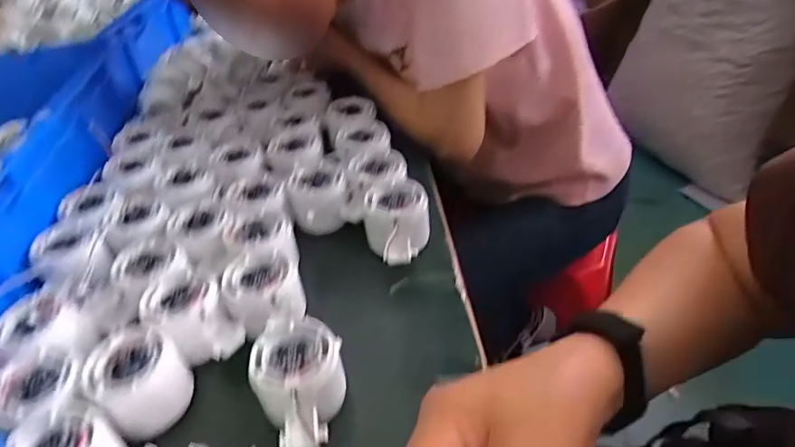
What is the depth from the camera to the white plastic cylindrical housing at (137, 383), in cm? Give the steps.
Opposite edges: (102, 341), (176, 422)
Real size across the line of sight ≈ 7.7 cm
Apparent size = √((176 - 102)² + (422 - 341)²) = 110 px
Focal length ≈ 510 px
Depth = focal length · real size / apparent size = 510 · 7.7 / 110 = 35.7 cm
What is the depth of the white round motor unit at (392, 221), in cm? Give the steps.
Opposite edges: (396, 180), (396, 265)
Real size across the line of sight ≈ 7.7 cm
Apparent size = 265 - 180 = 85 px
Depth = focal length · real size / apparent size = 510 · 7.7 / 85 = 46.2 cm
